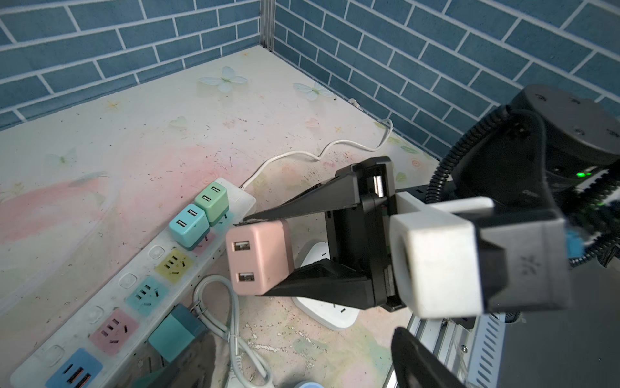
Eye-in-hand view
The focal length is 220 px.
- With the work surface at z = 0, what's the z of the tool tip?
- 0.228 m
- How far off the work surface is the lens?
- 0.333 m
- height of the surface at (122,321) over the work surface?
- 0.030 m
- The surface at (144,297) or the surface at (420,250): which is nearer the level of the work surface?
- the surface at (144,297)
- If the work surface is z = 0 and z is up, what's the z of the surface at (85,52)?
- 0.064 m
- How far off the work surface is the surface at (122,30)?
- 0.085 m
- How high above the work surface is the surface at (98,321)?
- 0.031 m
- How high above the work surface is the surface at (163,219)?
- 0.000 m
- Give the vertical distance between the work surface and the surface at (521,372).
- 0.000 m
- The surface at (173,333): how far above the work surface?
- 0.028 m
